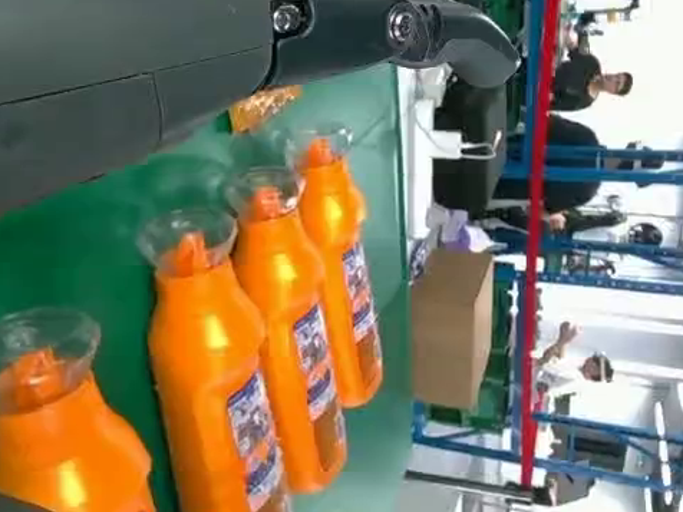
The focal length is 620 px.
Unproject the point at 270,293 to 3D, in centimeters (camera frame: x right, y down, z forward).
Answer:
(-5.8, 3.0, 51.0)

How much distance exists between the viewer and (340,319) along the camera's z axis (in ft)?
2.084

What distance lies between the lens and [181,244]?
0.416m

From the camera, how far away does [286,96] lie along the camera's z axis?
0.595 metres

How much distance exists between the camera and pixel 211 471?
447mm

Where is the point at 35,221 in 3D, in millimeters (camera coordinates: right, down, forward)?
(-173, -20, 350)

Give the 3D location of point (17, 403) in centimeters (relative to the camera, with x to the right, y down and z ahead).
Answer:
(-15.7, 7.2, 30.4)

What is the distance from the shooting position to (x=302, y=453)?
573mm

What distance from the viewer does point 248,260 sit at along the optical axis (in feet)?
1.672

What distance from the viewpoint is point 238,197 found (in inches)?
20.08

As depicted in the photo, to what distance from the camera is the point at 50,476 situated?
1.019ft

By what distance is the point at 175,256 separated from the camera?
41.6 centimetres
